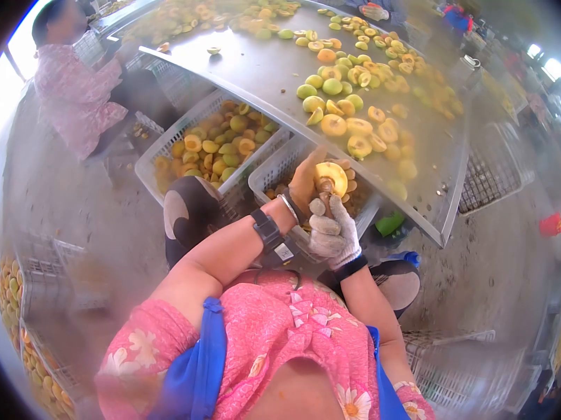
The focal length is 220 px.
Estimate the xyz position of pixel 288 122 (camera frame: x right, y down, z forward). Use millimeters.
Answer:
(19, -216, 499)

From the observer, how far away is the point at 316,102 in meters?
0.54

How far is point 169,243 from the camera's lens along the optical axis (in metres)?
0.42

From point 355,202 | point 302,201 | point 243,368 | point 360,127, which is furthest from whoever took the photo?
point 355,202

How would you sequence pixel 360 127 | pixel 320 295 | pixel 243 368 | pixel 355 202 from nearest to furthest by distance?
1. pixel 243 368
2. pixel 320 295
3. pixel 360 127
4. pixel 355 202

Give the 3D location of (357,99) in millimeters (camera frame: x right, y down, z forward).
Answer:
(234, -341, 566)

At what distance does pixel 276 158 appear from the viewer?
2.214 feet

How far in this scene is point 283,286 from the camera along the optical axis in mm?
353

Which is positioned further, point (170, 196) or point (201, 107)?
point (201, 107)

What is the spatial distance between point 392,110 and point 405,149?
18.1 centimetres

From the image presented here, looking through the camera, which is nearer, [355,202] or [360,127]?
[360,127]

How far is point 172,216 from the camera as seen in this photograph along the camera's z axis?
417mm

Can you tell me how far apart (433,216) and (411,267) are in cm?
19.2

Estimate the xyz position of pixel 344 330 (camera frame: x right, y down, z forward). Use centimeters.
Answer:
(8.7, 17.0, 25.7)

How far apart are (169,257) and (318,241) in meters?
0.32

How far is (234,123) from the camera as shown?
742 mm

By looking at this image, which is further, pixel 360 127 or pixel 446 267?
pixel 446 267

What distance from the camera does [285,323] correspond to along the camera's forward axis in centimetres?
22.1

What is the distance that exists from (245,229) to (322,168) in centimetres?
17.4

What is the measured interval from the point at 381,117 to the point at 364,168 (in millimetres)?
243

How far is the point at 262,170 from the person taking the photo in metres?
0.65

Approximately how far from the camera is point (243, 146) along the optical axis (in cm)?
73.2

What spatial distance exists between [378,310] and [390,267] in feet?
0.50
